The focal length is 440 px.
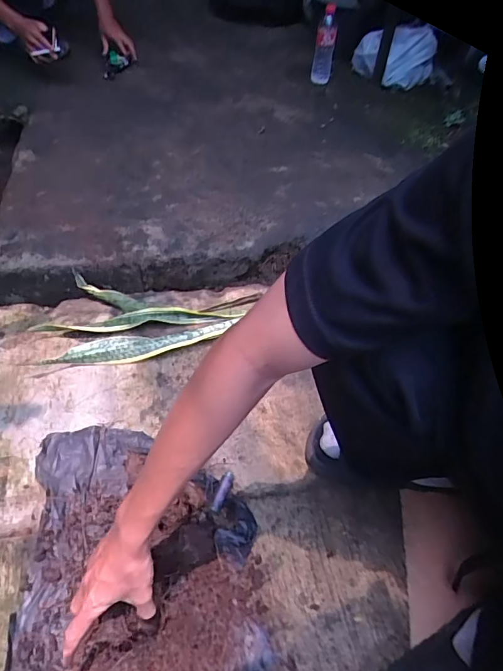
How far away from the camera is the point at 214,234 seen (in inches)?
41.87

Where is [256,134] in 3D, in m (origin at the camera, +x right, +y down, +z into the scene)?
(0.016, -0.593, 1.289)

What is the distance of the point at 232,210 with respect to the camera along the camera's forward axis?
111.0cm

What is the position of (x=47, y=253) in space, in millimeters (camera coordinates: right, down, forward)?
(-471, -189, 1010)

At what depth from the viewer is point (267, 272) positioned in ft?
3.565

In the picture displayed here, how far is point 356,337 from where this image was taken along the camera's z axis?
0.990 ft

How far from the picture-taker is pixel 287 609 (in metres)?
0.582

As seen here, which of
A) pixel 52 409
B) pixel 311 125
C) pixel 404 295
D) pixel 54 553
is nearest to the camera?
pixel 404 295

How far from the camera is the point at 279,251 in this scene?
41.95 inches

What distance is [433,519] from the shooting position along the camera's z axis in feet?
2.113

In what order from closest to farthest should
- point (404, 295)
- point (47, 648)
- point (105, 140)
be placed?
1. point (404, 295)
2. point (47, 648)
3. point (105, 140)

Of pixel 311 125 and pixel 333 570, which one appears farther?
pixel 311 125

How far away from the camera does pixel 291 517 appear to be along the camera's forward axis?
25.58 inches

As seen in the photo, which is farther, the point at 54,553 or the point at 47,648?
the point at 54,553

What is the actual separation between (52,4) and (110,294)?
4.283ft

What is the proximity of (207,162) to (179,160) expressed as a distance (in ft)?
0.265

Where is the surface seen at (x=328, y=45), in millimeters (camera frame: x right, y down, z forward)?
(247, -926, 1395)

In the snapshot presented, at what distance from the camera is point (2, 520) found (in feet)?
2.100

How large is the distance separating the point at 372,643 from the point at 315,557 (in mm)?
118

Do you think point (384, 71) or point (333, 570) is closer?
point (333, 570)

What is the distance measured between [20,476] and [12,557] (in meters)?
0.116

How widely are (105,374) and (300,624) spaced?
0.500m

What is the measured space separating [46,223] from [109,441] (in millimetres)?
627
